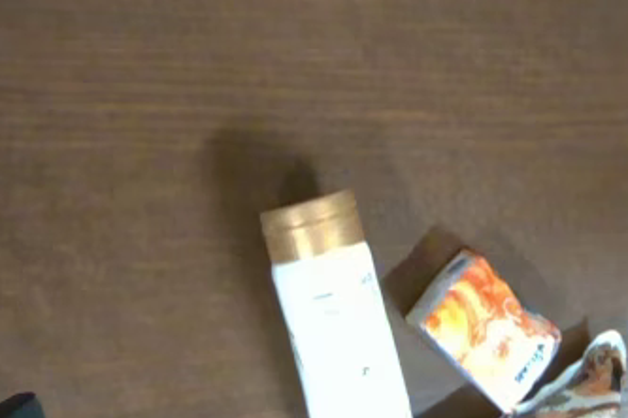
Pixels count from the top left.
[request] Which would be easier to squeeze onto a nearly full shelf, the small orange packet seen at (498, 339) or the gold cap seen at (314, 226)?
(1) the gold cap
(2) the small orange packet
[reply] 1
[request] To keep the gold cap seen at (314, 226) from colliding with the small orange packet seen at (498, 339), which sideways direction in the image should it not be moved, left or right?
(1) left
(2) right
[reply] 2
[request] A slot cut to match the width of the gold cap seen at (314, 226) is used for the small orange packet seen at (498, 339). Is the slot too wide or too narrow for it?
(1) too wide
(2) too narrow
[reply] 2
[request] Suppose the gold cap seen at (314, 226) gets towed away from the small orange packet seen at (498, 339). Which side of the gold cap seen at (314, 226) is at the back, right or left?
(1) left
(2) right
[reply] 2
